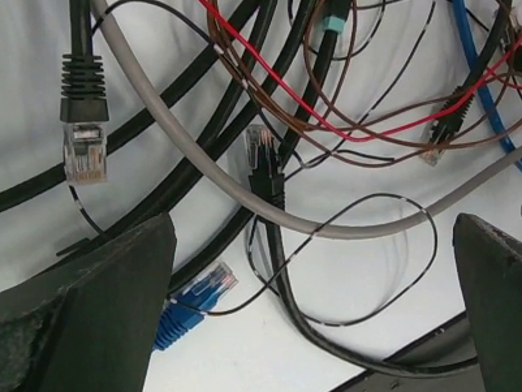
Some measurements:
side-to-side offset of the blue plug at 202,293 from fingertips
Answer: left: 4.7 cm
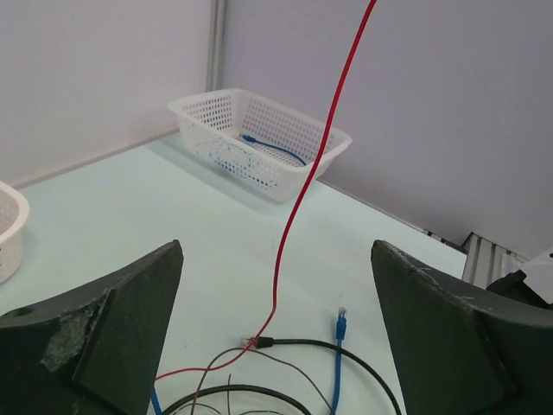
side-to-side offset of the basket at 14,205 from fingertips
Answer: left: 34.2 cm
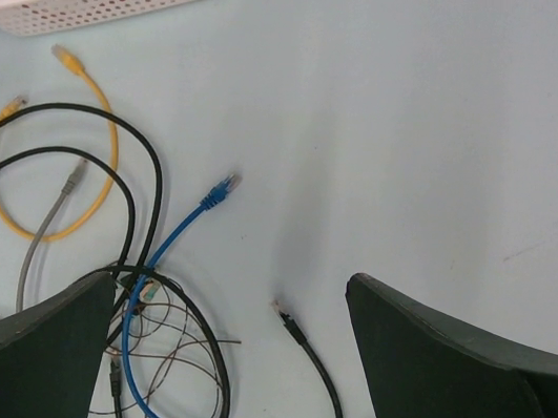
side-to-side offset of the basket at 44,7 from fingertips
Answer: left: 18.5 cm
